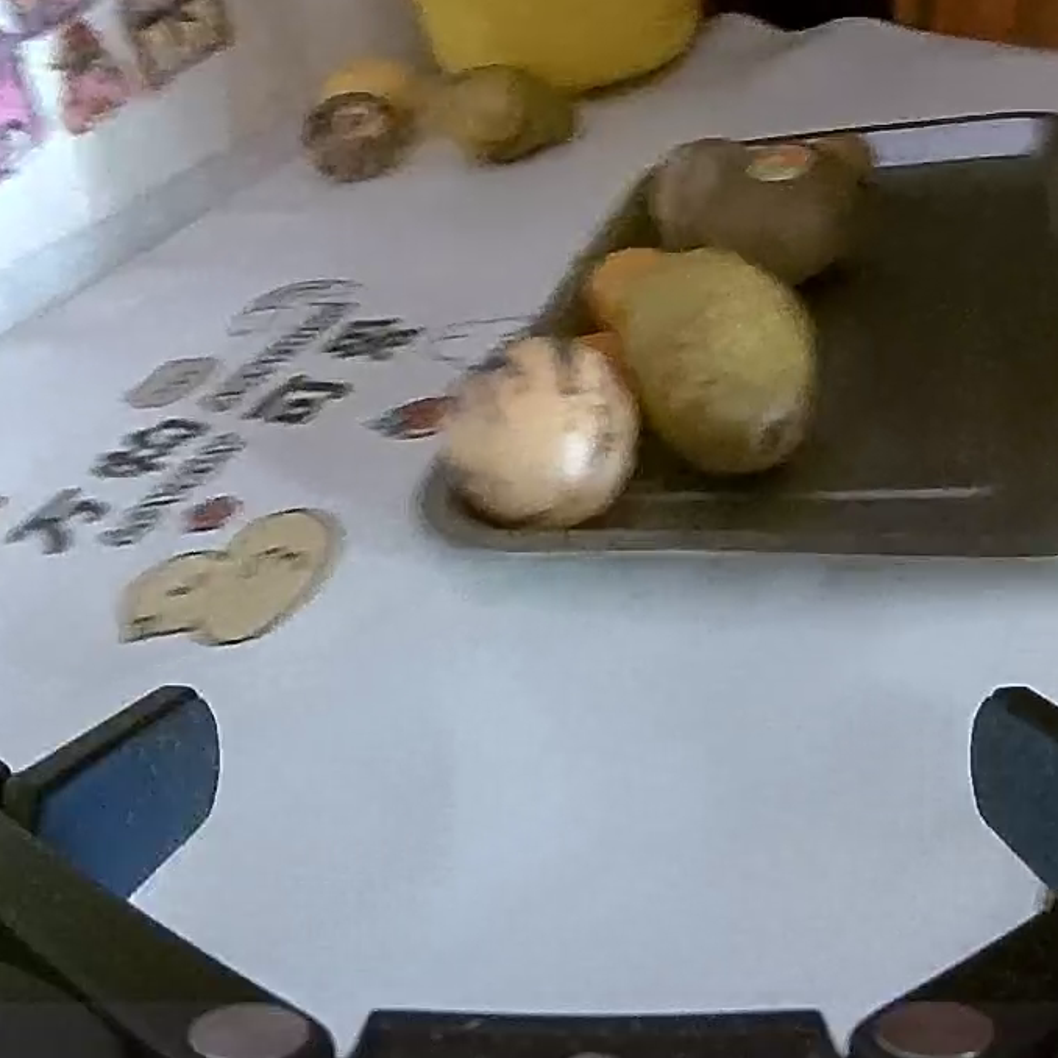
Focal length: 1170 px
If the striped pale melon located at (540, 428) and the yellow-green mango located at (723, 358) swapped places, on which side of the yellow-green mango located at (723, 358) would the striped pale melon located at (540, 428) then be in the image, right or left?
Right
To drag the yellow-green mango located at (723, 358) away from the centre of the photo, which way should it be pulled, left or right?
Right
Using clock directions with 12 straight ahead, is the sticker located at (779, 161) nearer 9 o'clock or 3 o'clock for someone in front of the camera facing it?
9 o'clock
Should a person facing the camera turn left to look at the sticker located at (779, 161)?
Yes
To push the grey metal tray located at (1019, 337) aside, should the gripper travel along the right or left part of the frame?
Right
